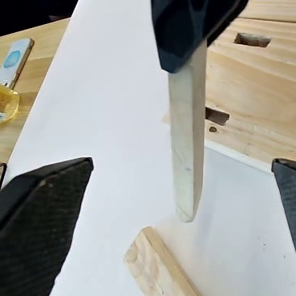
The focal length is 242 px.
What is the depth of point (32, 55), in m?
0.529
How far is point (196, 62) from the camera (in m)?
0.090
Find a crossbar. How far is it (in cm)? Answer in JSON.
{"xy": [186, 140], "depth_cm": 11.2}
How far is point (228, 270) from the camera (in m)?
0.211
